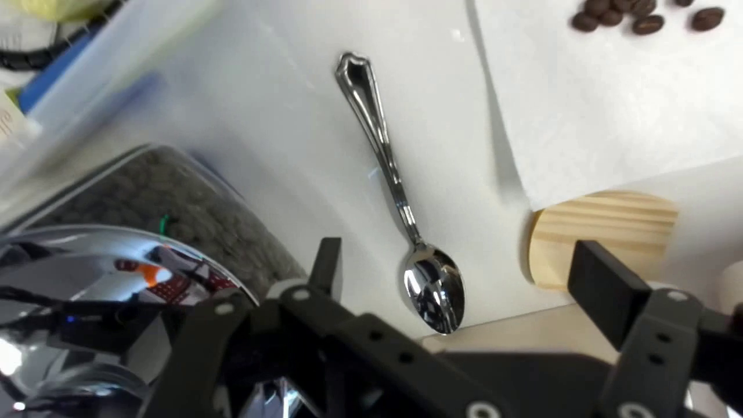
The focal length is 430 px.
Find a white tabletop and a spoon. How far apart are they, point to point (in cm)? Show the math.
White tabletop: pixel (446, 146), depth: about 22.8 cm
Spoon: pixel (395, 183), depth: about 23.8 cm
Difference in the image plane: about 3.3 cm
Depth difference = 23.8 - 22.8 = 1.0 cm
Straight-line distance = sqrt(difference in the image plane^2 + depth difference^2) = sqrt(3.3^2 + 1.0^2) = 3.4 cm
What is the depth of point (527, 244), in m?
0.24
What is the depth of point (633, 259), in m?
0.23
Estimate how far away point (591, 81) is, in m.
0.20
